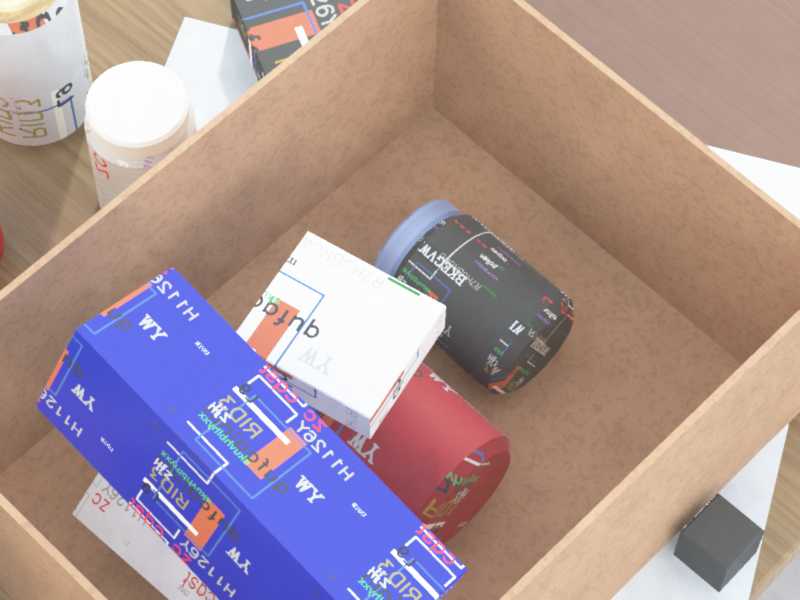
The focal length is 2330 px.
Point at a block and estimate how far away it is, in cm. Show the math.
Pixel: (718, 542)
Edges: (694, 571), (742, 513)
Apparent size = sqrt((742 - 694)^2 + (571 - 513)^2) = 75 px
Physical size: about 4.3 cm
Depth = focal length * physical size / apparent size = 2330 * 4.3 / 75 = 133.6 cm
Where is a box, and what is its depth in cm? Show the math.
Pixel: (342, 333)
Edges: (270, 284), (410, 377)
Apparent size = sqrt((410 - 270)^2 + (377 - 284)^2) = 168 px
Physical size: about 8.9 cm
Depth = focal length * physical size / apparent size = 2330 * 8.9 / 168 = 123.4 cm
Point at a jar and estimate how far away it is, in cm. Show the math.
Pixel: (479, 295)
Edges: (396, 229), (548, 362)
Apparent size = sqrt((548 - 396)^2 + (362 - 229)^2) = 202 px
Physical size: about 11.7 cm
Depth = focal length * physical size / apparent size = 2330 * 11.7 / 202 = 135.0 cm
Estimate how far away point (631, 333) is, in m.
1.369
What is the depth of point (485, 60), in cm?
134.9
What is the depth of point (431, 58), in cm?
139.2
